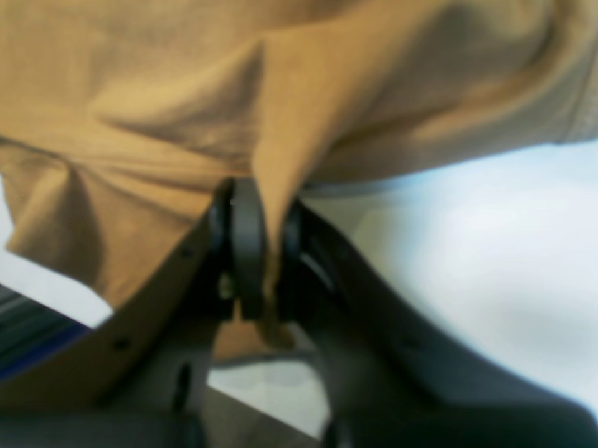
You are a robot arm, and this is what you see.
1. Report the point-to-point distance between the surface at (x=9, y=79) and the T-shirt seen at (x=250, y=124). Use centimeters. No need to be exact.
Approx. 11 cm.
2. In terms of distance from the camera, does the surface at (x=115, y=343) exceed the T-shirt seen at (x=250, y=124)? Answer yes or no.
No.
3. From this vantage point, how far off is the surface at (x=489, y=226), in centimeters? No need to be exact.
Approx. 12 cm.
